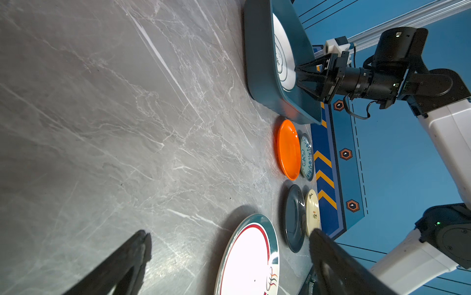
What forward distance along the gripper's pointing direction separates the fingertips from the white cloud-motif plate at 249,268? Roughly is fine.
Around 10 cm to go.
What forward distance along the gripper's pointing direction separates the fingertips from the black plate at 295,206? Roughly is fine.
Around 27 cm to go.
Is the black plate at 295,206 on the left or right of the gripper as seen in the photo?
Right.
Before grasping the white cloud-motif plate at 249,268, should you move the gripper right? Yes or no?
yes
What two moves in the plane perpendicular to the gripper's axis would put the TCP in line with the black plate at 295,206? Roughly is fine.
Go 18 cm right and 26 cm down.
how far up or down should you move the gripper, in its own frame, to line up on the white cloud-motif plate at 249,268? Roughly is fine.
Go 21 cm down.
